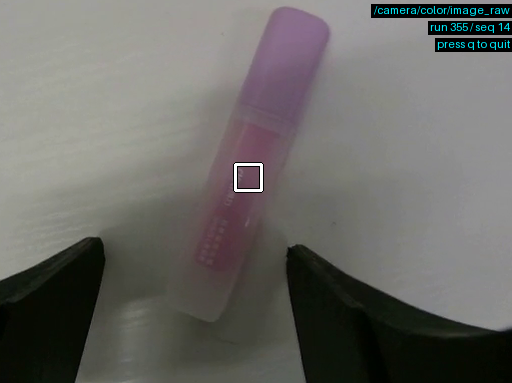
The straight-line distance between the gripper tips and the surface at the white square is 4 cm.
